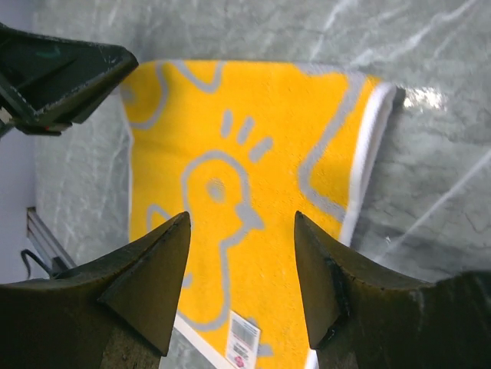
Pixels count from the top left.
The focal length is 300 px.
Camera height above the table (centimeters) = 16.7
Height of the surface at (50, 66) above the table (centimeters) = 9.2
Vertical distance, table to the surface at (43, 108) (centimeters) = 10.0
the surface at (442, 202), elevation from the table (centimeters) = 0.0
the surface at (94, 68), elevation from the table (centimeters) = 6.8
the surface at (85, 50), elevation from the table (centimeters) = 7.2
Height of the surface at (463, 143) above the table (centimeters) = 0.0
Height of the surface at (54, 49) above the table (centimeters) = 8.9
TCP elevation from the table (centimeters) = 6.0
